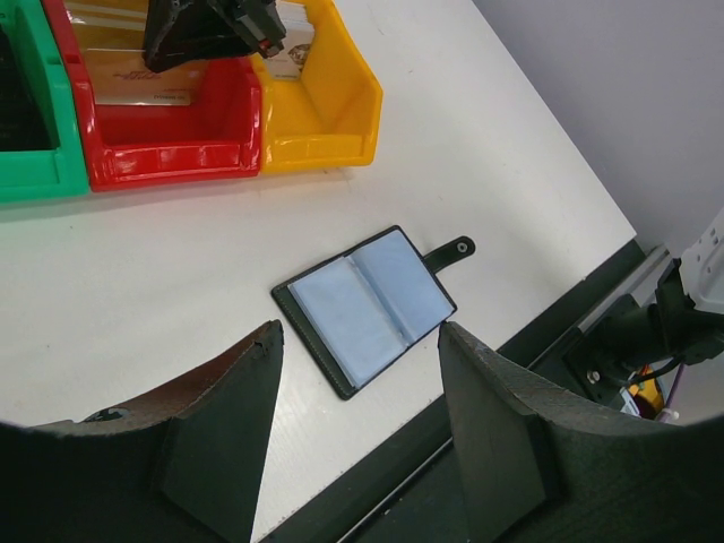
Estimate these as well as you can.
Lateral offset, tool tip to the card holder at (365, 304) (millimeters)?
Right 3 mm.
How far in the gripper's pointing direction does the card holder at (365, 304) lie beyond the fingertips (millimeters)?
Around 138 mm.
